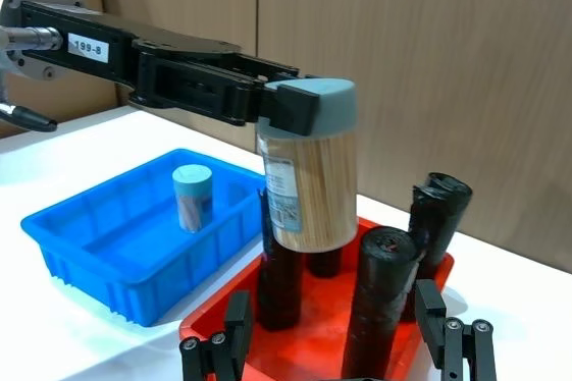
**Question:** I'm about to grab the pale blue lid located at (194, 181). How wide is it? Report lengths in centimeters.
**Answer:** The physical width of the pale blue lid located at (194, 181) comes out to 5 cm.

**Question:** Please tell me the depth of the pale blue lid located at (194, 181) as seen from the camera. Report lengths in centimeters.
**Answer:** The camera is separated from the pale blue lid located at (194, 181) by 51 cm.

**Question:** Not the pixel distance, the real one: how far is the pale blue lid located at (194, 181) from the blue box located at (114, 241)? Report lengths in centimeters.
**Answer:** Between the pale blue lid located at (194, 181) and the blue box located at (114, 241), the distance is 13 cm.

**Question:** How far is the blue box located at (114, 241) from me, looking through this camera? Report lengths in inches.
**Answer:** The range from the camera to the blue box located at (114, 241) is 20 in.

